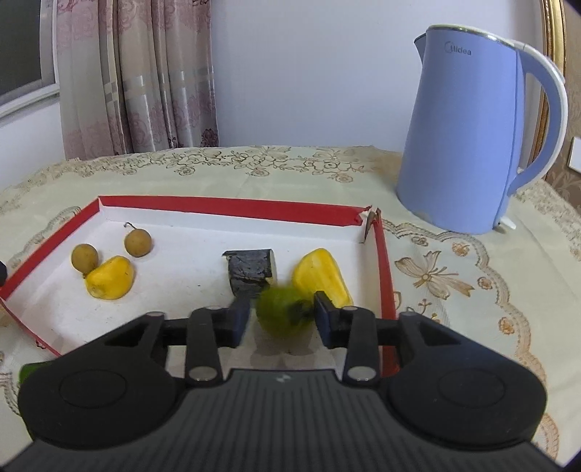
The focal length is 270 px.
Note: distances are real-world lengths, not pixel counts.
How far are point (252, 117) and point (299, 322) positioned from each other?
1134 mm

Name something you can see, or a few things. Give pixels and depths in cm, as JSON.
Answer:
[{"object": "blurred green fruit", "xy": [285, 309], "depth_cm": 12.9}, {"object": "light blue electric kettle", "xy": [468, 138], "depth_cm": 22.1}, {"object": "red tray", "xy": [218, 207], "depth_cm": 26.1}, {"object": "dark-skinned cut chunk", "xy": [251, 271], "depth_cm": 17.8}]

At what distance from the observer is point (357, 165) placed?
0.409 metres

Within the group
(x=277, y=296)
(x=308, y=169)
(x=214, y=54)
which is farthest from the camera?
(x=214, y=54)

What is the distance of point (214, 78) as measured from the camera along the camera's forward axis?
1098 millimetres

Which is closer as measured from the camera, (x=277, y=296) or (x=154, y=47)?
(x=277, y=296)

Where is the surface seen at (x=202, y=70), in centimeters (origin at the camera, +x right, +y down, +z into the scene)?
(-34.8, -70.2, 101.1)

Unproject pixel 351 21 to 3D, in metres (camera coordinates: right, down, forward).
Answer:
(0.243, -0.723, 0.713)

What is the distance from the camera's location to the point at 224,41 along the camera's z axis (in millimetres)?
974

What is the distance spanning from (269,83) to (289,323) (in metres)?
1.083

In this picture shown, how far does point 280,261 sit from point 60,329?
20.4 cm

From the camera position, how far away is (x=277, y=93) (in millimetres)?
1007

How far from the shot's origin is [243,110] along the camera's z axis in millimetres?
1119

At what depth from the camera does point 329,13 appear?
729mm

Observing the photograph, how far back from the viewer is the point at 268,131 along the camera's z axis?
1.115 metres

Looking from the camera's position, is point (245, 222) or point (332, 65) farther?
point (332, 65)

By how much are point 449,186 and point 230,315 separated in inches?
10.67

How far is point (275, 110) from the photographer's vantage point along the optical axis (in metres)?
1.050
